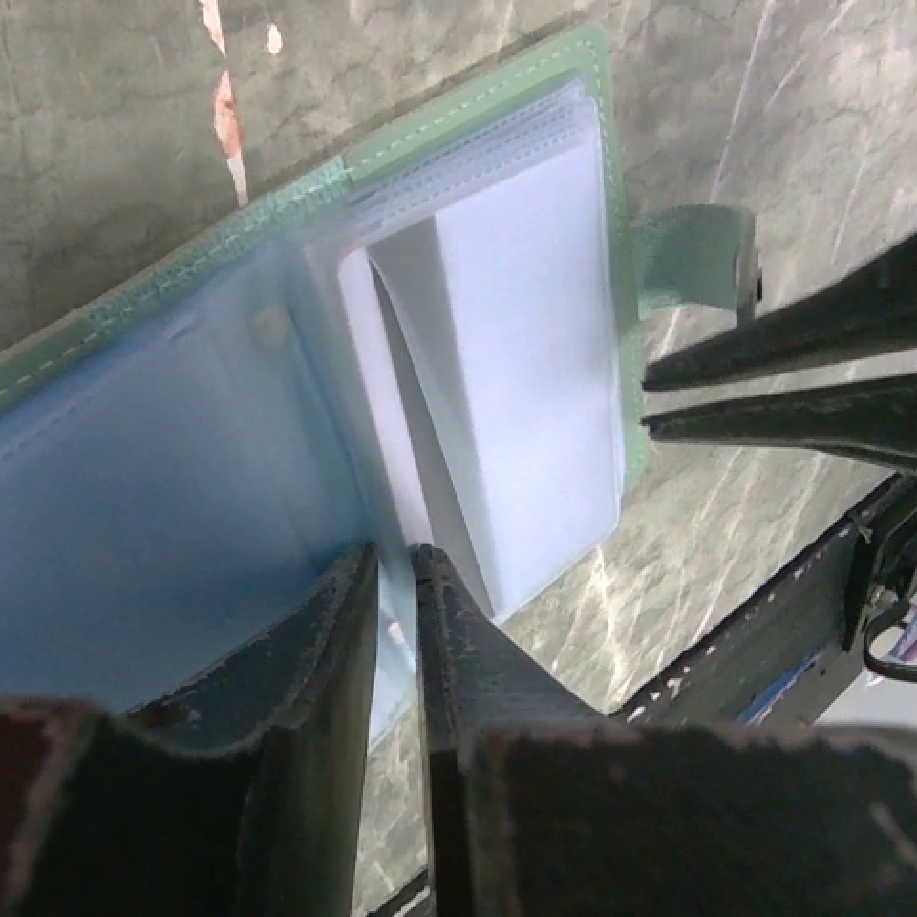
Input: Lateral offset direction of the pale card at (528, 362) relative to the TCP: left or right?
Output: right
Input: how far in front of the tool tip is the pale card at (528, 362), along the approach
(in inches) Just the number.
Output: 1.0
